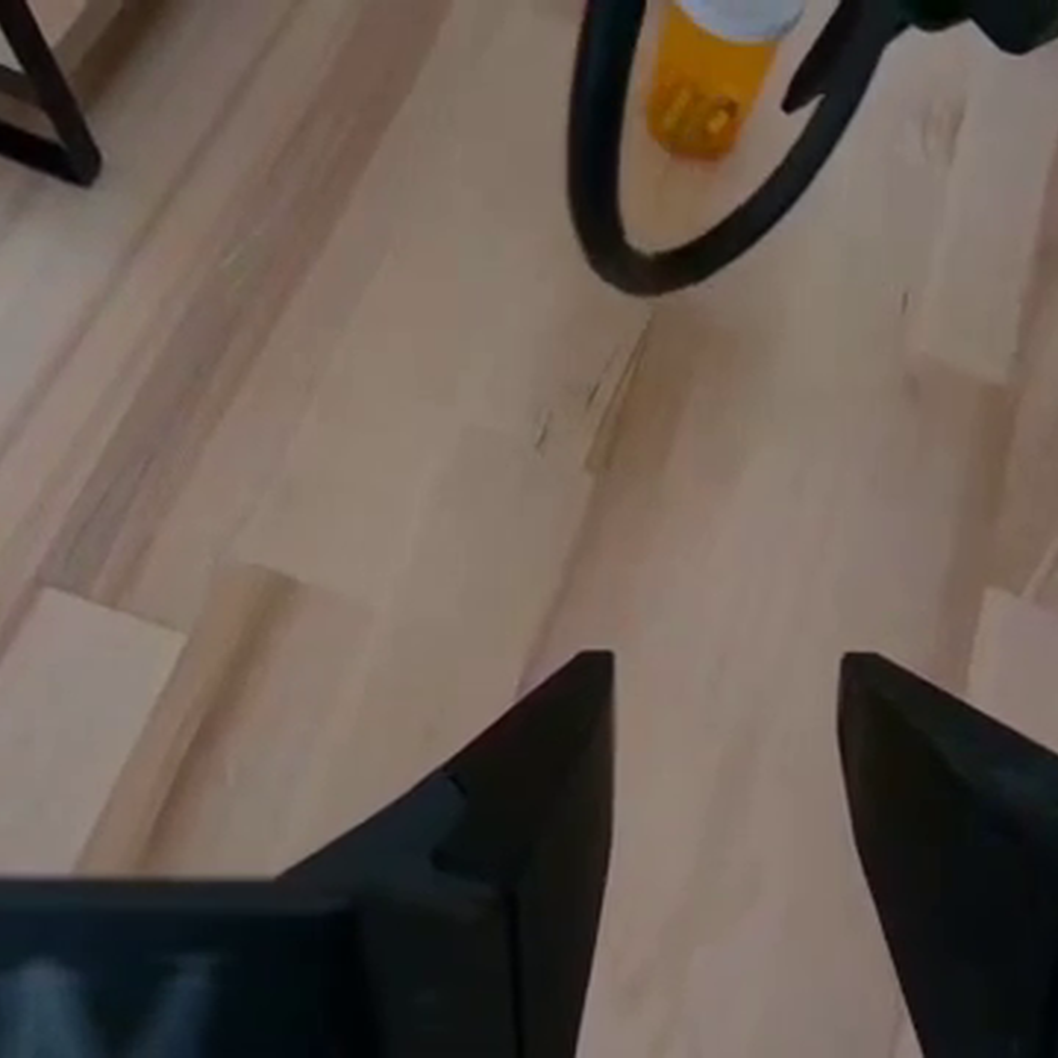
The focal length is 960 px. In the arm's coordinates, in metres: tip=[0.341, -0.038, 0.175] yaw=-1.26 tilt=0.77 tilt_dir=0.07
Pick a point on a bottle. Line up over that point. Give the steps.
Bottle: at (709, 92)
Where the gripper would land: (548, 843)
Gap right in the picture ≈ 0.038 m
Gap up in the picture ≈ 0.244 m
Picture right, in the arm's axes = (cos(yaw), sin(yaw)) = (cos(-1.26), sin(-1.26)) = (0.306, -0.952)
Picture up, in the arm's axes = (-sin(yaw), cos(yaw)) = (0.952, 0.306)
Move = gap right × picture right + gap up × picture up = 0.038 × (0.306, -0.952) + 0.244 × (0.952, 0.306) = (0.244, 0.038) m
New position = tip + move = (0.341, -0.038) + (0.244, 0.038) = (0.585, 0.000) m
Distance to move = √(0.244² + 0.038²) = 0.247 m
Lined up before the move (within 0.02 m)? 0.247 ≥ 0.02, so no
